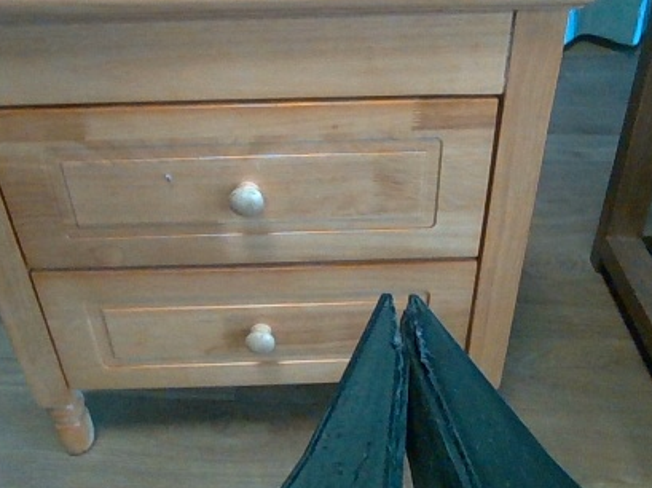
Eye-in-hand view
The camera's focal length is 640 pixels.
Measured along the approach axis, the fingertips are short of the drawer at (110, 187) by 325 millimetres.
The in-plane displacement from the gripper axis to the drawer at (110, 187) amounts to 175 millimetres to the left and 180 millimetres down.
